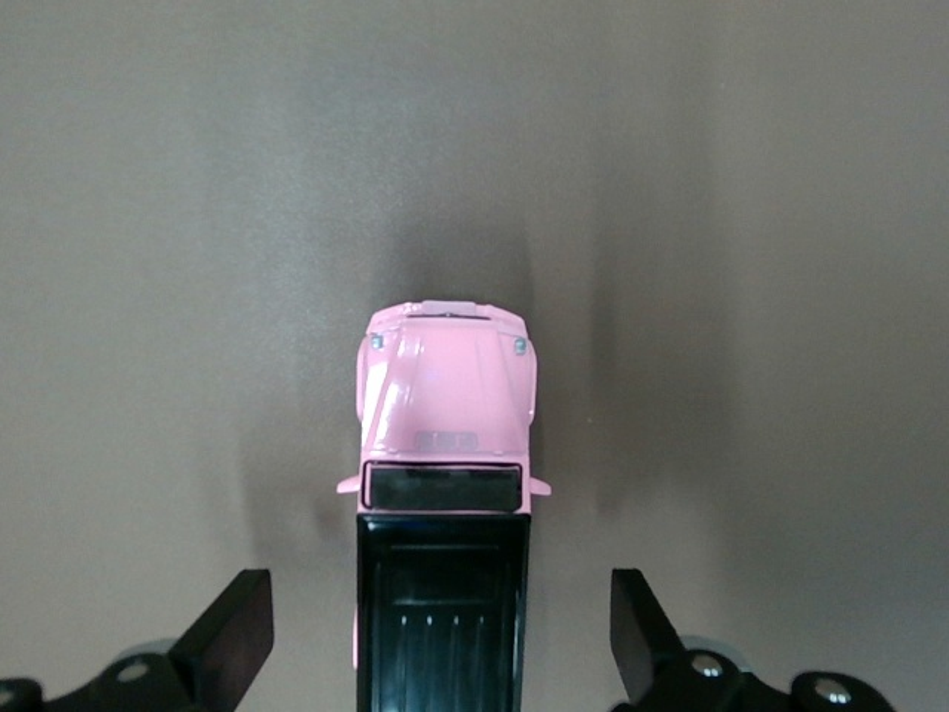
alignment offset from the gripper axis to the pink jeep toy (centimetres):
0.1 right, 3.0 up
